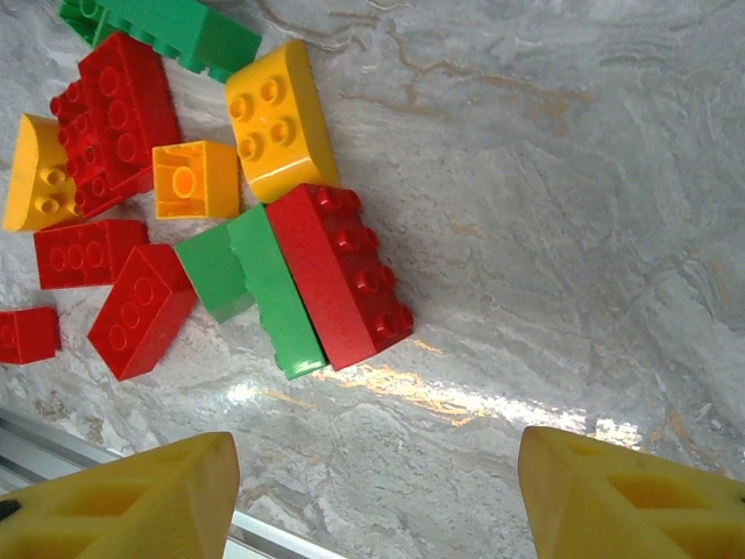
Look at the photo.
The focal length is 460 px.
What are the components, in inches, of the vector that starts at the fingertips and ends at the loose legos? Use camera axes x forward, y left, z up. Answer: (2.3, 0.5, 1.4)
